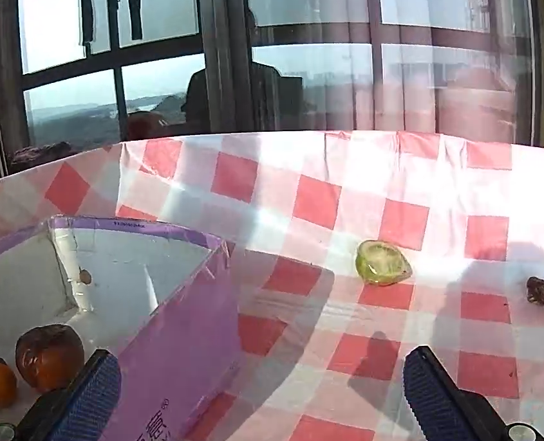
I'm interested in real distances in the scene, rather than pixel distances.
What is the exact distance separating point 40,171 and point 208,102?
0.273 m

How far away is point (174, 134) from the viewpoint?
66.9 centimetres

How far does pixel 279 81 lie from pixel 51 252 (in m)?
0.419

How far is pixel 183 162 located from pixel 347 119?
305mm

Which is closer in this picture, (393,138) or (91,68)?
(393,138)

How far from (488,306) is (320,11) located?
1.625ft

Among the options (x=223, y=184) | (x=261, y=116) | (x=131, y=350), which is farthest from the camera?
(x=261, y=116)

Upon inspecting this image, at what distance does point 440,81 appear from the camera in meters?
0.646

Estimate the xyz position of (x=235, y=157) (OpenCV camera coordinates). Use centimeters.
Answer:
(-4.7, -8.1, 50.9)

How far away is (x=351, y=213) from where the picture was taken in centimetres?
47.8

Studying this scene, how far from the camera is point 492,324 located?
1.159 ft

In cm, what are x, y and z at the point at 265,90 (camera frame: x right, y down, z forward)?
(-0.9, -20.3, 59.5)

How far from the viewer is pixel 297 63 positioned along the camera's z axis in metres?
0.606

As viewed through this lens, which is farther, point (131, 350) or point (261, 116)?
point (261, 116)

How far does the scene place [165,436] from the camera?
222 millimetres

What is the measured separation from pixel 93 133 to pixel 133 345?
0.639 meters

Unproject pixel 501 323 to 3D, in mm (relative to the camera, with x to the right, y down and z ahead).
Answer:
(238, 102, 352)

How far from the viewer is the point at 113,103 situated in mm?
685

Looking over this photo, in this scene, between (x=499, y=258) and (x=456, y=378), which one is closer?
(x=456, y=378)

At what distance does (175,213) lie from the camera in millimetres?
526

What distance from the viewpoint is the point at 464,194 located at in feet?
1.418

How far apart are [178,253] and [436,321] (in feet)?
0.855

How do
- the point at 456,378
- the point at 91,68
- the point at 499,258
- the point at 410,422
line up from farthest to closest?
the point at 91,68
the point at 499,258
the point at 456,378
the point at 410,422
